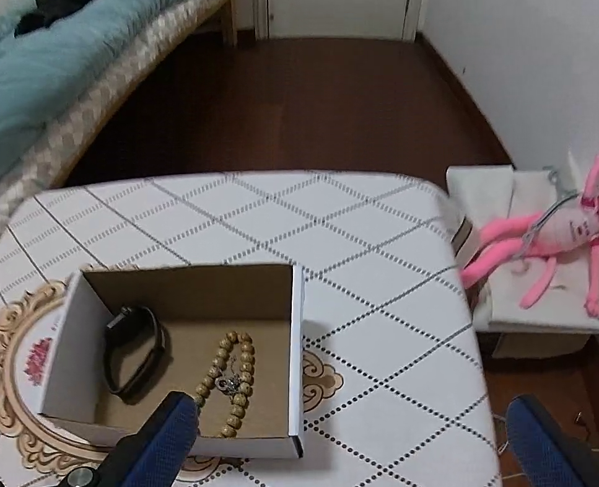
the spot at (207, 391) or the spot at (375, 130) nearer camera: The spot at (207, 391).
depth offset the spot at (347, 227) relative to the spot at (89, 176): -82 cm.
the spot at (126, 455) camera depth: 7 cm.
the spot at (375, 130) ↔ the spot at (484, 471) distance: 123 cm.
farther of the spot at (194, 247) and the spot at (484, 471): The spot at (194, 247).
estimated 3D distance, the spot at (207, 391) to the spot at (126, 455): 20 cm.
